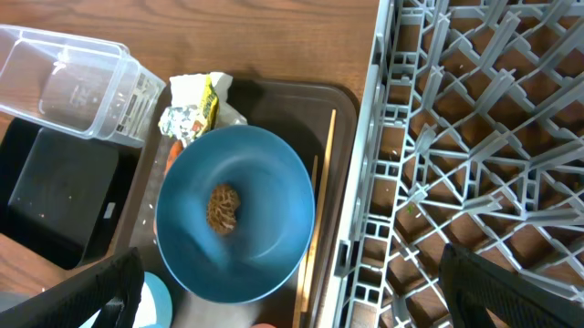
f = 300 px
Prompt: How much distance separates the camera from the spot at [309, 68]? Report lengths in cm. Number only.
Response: 39.9

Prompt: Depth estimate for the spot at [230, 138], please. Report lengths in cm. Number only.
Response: 36.9

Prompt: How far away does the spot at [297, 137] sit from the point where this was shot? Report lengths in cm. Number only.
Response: 38.0

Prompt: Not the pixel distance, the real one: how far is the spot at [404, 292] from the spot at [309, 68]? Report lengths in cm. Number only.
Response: 29.2

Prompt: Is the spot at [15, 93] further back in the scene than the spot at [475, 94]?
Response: Yep.

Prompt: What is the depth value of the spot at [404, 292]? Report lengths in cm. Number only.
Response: 30.5

